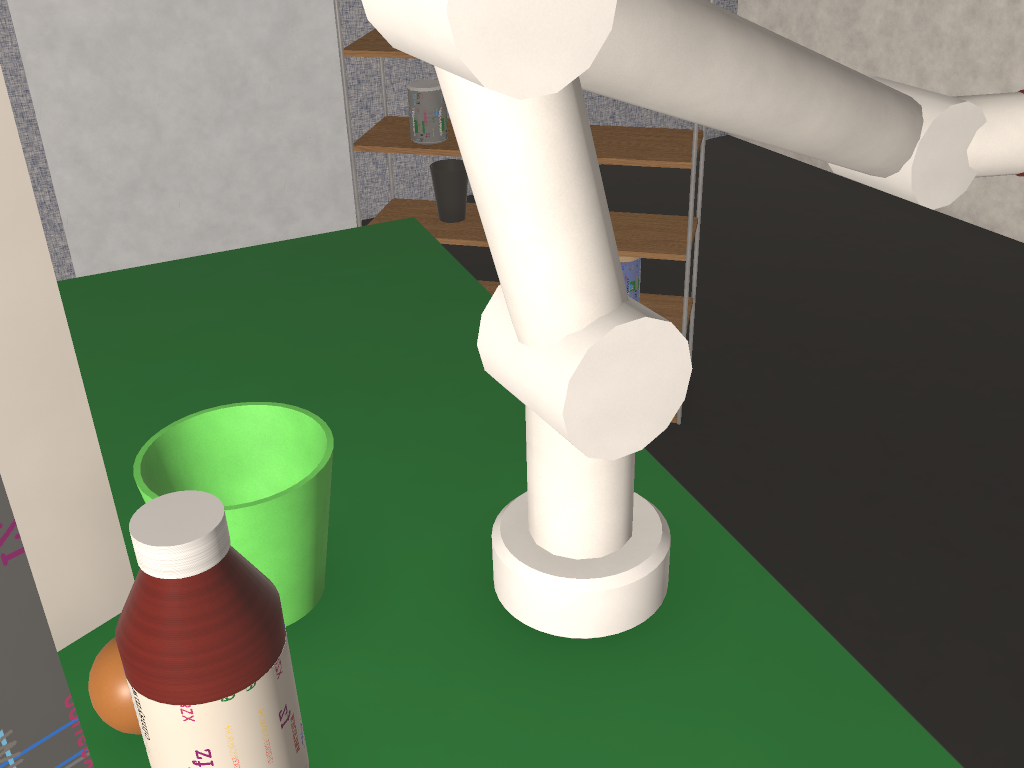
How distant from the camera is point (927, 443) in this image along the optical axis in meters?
2.179

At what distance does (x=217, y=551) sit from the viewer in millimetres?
350

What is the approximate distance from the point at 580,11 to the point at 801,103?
7.47 inches

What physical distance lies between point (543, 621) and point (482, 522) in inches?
3.67

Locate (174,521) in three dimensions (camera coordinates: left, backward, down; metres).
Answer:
(0.109, -0.350, 0.044)

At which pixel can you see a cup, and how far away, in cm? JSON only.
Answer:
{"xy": [251, 470], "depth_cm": 53.5}

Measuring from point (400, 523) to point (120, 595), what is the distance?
0.142m

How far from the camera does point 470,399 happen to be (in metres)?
0.680

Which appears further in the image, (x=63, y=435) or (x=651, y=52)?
(x=63, y=435)

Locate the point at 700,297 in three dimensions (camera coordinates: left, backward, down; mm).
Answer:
(-484, -2788, -222)

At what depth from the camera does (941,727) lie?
5.085 feet

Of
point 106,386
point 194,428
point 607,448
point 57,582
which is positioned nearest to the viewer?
point 607,448

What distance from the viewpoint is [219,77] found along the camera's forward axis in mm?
2422

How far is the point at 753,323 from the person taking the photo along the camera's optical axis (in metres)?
2.654

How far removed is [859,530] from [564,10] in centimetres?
174.8

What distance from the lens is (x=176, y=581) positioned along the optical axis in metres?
0.348

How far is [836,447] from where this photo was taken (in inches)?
85.64
